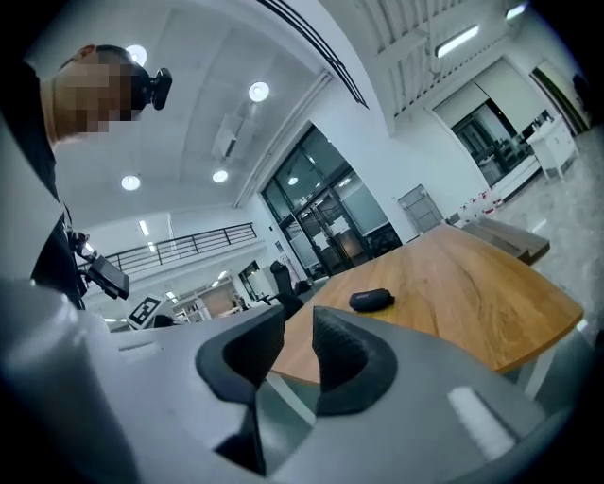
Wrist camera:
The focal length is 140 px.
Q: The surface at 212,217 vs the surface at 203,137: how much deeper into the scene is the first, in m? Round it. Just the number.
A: 1.9
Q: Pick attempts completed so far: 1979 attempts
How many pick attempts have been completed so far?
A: 1979 attempts
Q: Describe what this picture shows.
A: A fisheye view over a gripper with black fingers shows a wooden table with a small black object on it, in a bright, high-ceilinged room with a person at the left.
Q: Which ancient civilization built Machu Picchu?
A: The Inca
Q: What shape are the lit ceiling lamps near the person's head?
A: They are round.
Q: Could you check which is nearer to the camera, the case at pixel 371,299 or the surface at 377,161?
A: case at pixel 371,299
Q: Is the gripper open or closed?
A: The gripper is open, with a gap between its two black fingers.
